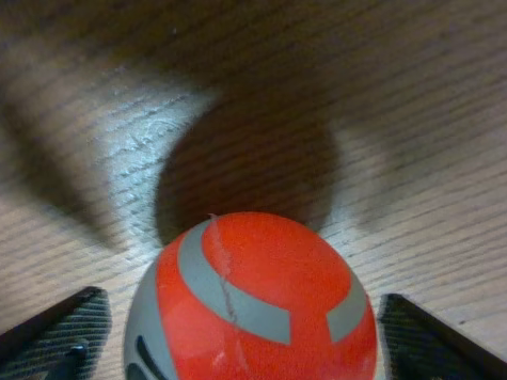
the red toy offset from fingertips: right: 0.002 m, up: 0.027 m, back: 0.025 m
